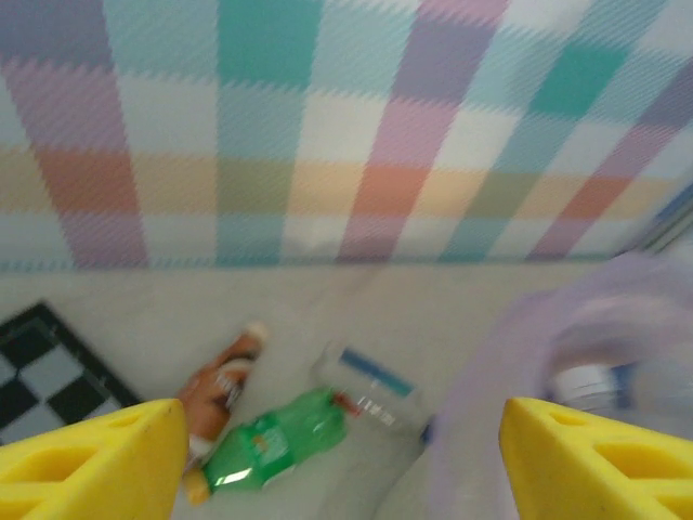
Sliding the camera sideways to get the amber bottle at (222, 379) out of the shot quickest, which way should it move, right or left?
Right

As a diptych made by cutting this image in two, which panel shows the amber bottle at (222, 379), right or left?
Left

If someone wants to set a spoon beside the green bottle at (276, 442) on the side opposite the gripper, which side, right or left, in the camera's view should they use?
Left

